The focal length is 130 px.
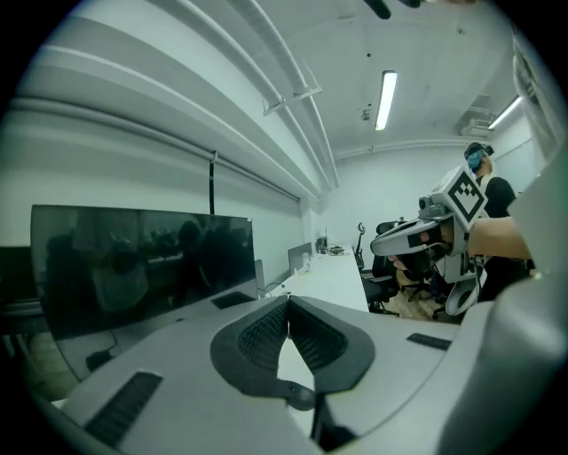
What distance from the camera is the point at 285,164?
1580mm

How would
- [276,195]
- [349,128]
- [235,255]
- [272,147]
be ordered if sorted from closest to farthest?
[235,255] → [272,147] → [276,195] → [349,128]

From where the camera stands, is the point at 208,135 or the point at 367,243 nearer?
the point at 208,135

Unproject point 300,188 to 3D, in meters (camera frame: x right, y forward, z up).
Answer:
(0.224, 2.043, 0.635)

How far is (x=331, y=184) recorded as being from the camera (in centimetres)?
273.4

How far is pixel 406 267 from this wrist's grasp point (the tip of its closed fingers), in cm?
21.4

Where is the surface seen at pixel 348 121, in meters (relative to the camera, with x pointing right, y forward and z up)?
(1.258, 2.137, 2.188)

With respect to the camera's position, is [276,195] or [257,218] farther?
[276,195]

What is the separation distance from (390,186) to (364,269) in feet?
6.551

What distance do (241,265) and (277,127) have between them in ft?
4.751

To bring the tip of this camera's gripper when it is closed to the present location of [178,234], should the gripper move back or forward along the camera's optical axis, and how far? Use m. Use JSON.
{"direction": "forward", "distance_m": 0.174}

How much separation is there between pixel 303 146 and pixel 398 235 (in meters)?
1.425

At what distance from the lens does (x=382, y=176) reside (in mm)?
2573

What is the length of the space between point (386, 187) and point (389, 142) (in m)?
1.066

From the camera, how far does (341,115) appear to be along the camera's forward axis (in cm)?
202.4

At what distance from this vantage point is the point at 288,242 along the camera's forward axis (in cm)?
185.2

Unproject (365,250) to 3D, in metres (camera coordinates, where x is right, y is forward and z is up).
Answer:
(1.765, 2.728, -0.466)

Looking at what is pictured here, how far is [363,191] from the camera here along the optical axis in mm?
2771

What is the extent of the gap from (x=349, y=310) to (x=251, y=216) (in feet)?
4.014

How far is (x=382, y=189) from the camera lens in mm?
2575

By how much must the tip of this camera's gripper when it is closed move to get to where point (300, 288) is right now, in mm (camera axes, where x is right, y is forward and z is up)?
(93, 787, -363)

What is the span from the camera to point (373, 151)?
253.6 centimetres

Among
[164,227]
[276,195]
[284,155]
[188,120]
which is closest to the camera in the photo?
[164,227]

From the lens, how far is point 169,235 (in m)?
0.261

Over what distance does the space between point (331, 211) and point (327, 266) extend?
6.470ft

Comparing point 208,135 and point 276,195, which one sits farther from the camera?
point 276,195

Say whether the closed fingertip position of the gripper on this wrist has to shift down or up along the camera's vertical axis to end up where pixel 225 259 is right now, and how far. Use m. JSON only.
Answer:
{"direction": "down", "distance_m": 0.043}
